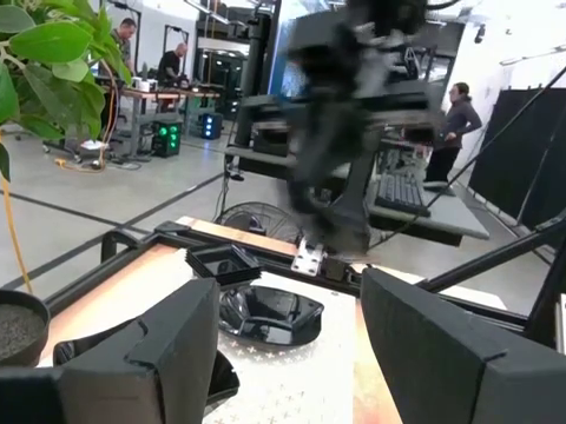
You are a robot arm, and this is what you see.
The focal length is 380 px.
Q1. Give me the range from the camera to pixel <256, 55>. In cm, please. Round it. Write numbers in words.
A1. one hundred twelve centimetres

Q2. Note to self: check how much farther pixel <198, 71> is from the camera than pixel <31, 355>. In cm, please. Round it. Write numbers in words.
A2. five hundred forty-six centimetres

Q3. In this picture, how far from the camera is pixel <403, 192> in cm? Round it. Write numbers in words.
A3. one hundred thirty-one centimetres

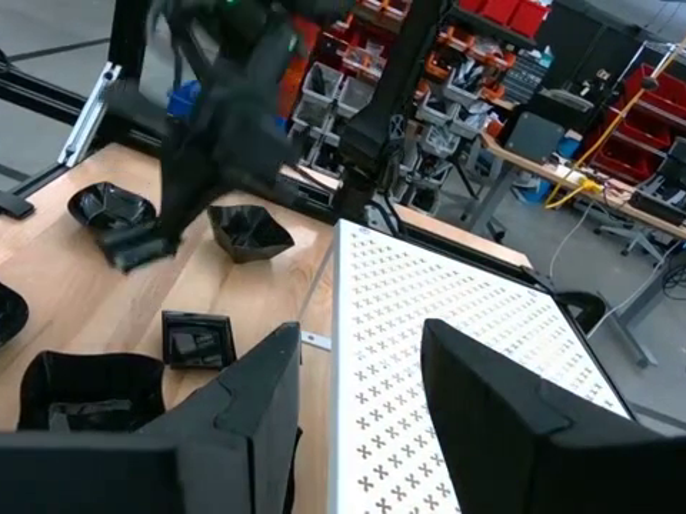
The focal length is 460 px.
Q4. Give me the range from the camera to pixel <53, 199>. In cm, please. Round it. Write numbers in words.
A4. forty-nine centimetres

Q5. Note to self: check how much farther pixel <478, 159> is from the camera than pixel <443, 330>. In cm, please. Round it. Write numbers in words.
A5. two hundred ninety-four centimetres

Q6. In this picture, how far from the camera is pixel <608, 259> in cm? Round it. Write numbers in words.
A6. three hundred sixty-nine centimetres

